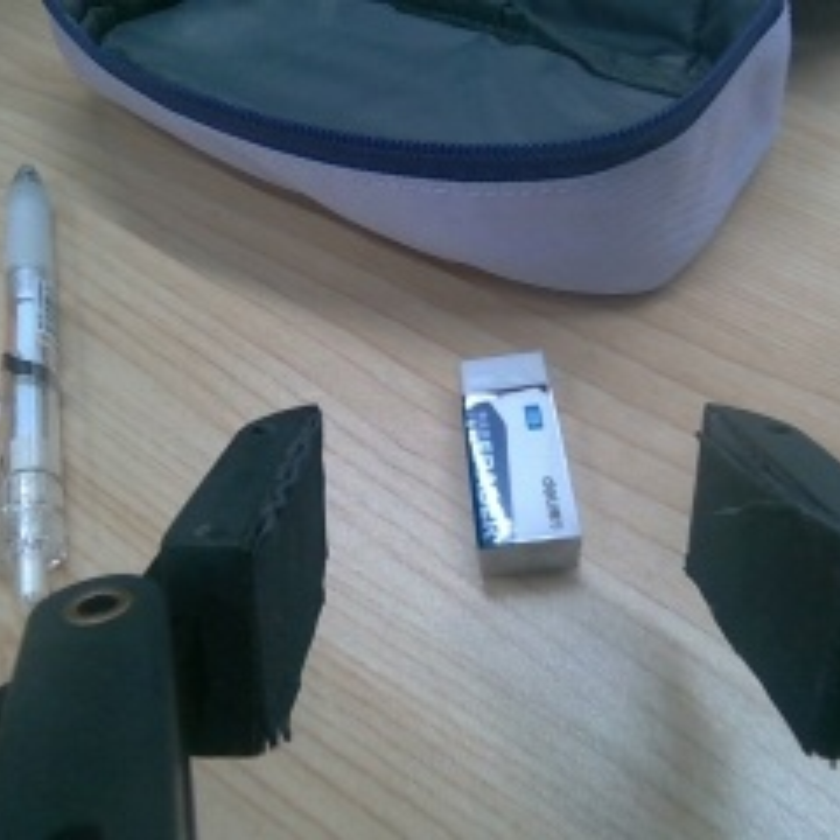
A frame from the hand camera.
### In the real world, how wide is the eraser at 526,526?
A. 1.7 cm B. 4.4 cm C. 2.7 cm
A

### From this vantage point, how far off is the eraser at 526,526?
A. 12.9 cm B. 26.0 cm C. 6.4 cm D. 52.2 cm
A

